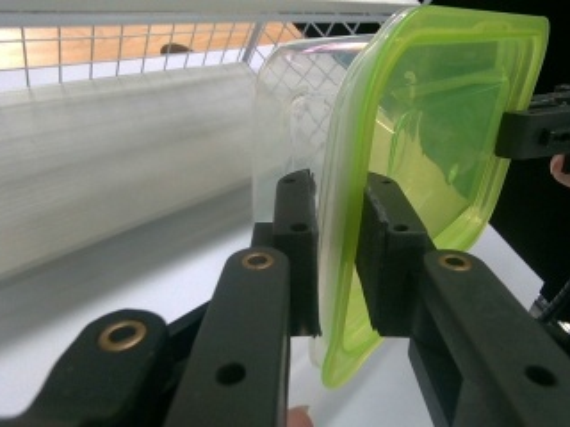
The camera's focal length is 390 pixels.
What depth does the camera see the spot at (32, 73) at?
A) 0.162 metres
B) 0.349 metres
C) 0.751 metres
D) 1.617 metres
B
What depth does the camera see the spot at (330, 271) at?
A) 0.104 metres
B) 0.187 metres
A
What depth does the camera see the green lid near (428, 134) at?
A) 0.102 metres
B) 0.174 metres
B
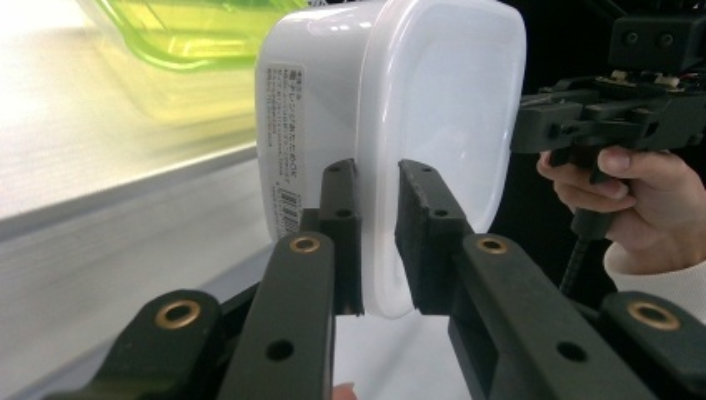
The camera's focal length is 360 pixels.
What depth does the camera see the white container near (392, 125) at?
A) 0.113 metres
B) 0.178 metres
A
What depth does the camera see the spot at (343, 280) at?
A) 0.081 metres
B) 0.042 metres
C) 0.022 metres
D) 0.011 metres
A
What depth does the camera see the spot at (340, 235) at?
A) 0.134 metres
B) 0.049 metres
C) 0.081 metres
C
